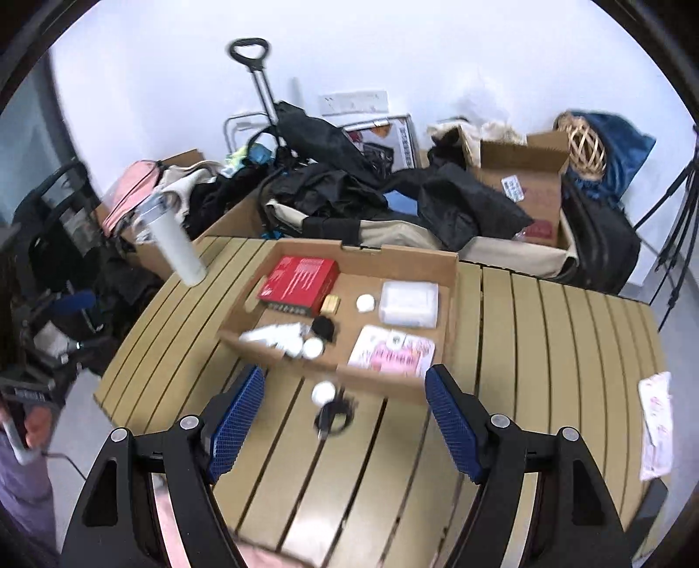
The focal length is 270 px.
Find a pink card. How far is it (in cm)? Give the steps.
Pixel: (391, 352)
Edges: (355, 344), (431, 360)
Size in the image = √((431 − 355)² + (360 − 344)²) = 78 px
Physical size ≈ 10.6 cm
Depth = focal length × physical size / size in the image = 270 × 10.6 / 78 = 36.7 cm
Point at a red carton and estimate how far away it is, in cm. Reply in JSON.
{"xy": [302, 280], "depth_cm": 43.8}
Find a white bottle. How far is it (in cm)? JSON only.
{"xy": [175, 245], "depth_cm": 46.7}
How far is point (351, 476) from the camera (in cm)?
26.9
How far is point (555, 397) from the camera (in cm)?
27.1
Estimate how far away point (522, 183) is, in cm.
46.5
